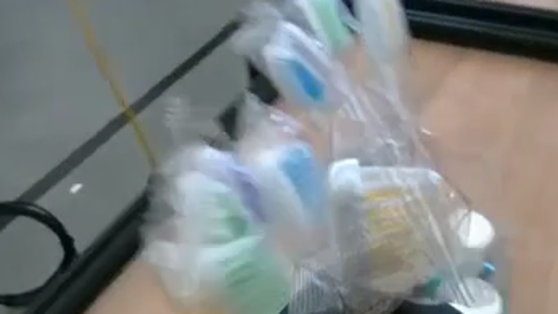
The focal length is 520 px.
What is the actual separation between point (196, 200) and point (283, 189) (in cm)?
2.3

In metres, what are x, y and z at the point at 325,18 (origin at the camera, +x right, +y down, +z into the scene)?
(0.021, -0.060, 0.231)

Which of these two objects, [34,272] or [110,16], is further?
[110,16]

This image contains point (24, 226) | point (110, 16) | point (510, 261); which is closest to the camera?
point (510, 261)

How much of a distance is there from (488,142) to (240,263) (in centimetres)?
32.8

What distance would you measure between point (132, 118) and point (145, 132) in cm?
11.6

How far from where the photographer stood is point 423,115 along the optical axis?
17.34 inches

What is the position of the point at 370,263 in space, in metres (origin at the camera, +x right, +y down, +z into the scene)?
(0.016, 0.018, 0.087)

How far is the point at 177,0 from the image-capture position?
277.1cm

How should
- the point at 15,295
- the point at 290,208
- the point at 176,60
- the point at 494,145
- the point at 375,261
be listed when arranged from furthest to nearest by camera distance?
the point at 176,60
the point at 15,295
the point at 494,145
the point at 290,208
the point at 375,261

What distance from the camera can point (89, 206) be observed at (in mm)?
1646

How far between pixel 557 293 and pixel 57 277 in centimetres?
30.0

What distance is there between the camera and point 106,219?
5.246 ft

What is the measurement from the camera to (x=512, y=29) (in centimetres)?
50.8

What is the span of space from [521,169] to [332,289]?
0.338 m

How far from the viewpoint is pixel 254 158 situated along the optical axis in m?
0.144

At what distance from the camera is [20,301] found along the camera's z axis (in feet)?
4.378

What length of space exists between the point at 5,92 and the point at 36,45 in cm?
38.7

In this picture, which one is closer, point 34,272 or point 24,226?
point 34,272

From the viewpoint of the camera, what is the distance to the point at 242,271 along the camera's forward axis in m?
0.131

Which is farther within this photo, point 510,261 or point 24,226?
point 24,226

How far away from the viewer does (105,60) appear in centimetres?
235.5

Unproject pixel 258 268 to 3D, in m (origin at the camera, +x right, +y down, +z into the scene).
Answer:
(-0.005, 0.028, 0.132)
